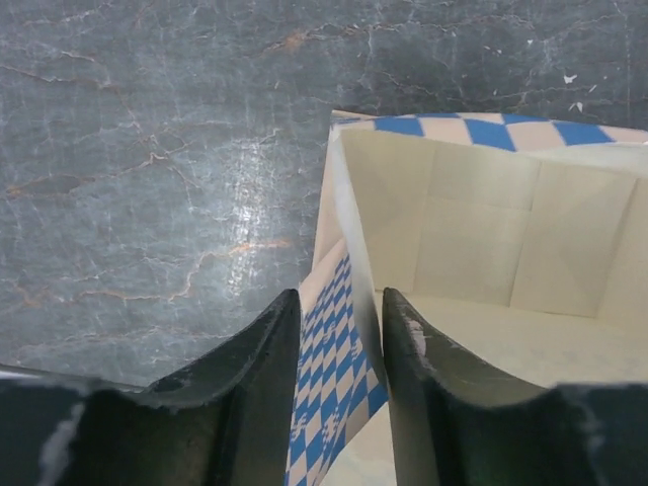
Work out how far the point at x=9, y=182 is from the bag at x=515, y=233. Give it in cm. 44 cm
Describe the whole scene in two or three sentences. Two dark gripper fingers are pinching the edge of an open paper bag that is cream inside and has a blue and pale checkered pattern outside. The bag lies on a dark grey, marble-like surface with white and brownish veins. The inside of the bag that can be seen looks empty.
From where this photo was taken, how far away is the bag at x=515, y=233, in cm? 38 cm
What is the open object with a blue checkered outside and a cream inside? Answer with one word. Bag
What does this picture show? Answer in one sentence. A gripper is holding the edge of an open, checkered paper bag over a dark grey marble-like surface.
